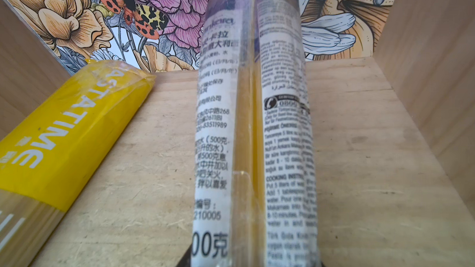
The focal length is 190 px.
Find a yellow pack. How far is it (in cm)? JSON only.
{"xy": [43, 163], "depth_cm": 13.4}
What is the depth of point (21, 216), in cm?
11.8
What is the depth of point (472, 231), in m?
0.11
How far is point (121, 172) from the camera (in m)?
0.16
